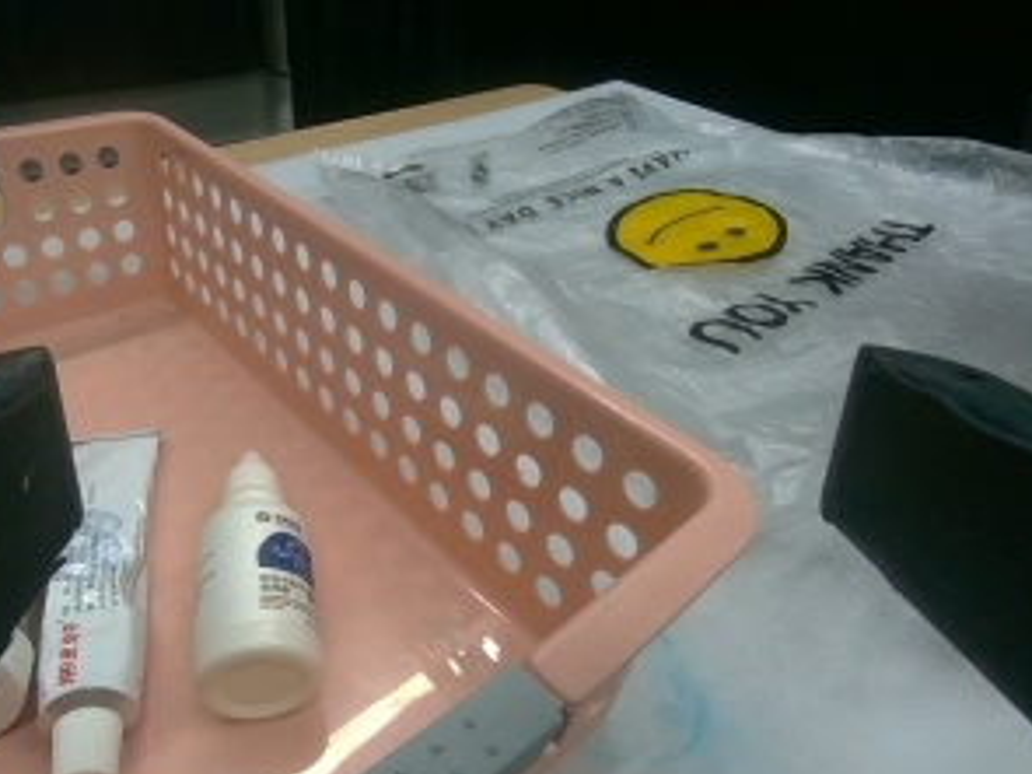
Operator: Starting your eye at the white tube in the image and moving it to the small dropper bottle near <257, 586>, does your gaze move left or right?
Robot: right
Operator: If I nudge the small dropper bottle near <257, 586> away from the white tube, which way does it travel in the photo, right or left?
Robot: right
